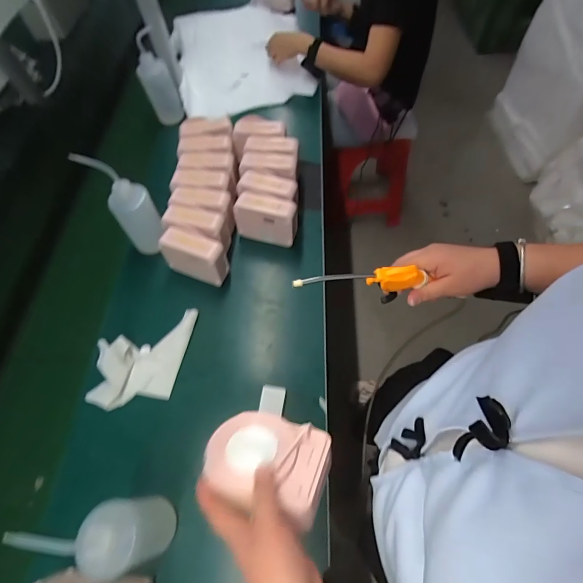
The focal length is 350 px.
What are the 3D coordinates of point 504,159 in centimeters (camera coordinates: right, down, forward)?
(99.7, -61.6, 161.8)

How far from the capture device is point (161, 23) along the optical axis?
33.32 inches

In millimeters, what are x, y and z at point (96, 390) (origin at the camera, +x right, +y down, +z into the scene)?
(-340, 173, 605)

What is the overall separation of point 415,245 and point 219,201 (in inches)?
49.13

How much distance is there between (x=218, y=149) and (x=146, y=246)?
0.274 meters

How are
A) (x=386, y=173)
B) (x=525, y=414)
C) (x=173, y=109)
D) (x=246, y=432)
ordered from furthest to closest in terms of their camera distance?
(x=386, y=173), (x=173, y=109), (x=246, y=432), (x=525, y=414)

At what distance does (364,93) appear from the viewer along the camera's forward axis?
1038 millimetres

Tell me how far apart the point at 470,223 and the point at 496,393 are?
5.199 ft

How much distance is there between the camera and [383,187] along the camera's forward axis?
1544mm

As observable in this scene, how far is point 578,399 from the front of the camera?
192 millimetres

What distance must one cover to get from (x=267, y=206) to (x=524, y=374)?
0.546m

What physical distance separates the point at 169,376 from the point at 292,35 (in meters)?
0.928

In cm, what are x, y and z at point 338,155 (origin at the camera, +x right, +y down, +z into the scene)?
(19.0, -55.2, 141.1)

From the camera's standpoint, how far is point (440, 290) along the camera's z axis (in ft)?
1.429

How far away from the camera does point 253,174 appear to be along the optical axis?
72.7 cm

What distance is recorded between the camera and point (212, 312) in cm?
70.5

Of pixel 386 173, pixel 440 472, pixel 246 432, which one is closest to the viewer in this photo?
pixel 440 472

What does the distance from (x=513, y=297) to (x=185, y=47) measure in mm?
1230

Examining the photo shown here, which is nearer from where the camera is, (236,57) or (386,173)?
(236,57)

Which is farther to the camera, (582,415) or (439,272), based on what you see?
(439,272)

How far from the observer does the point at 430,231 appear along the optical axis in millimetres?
1645

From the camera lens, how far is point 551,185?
4.561ft
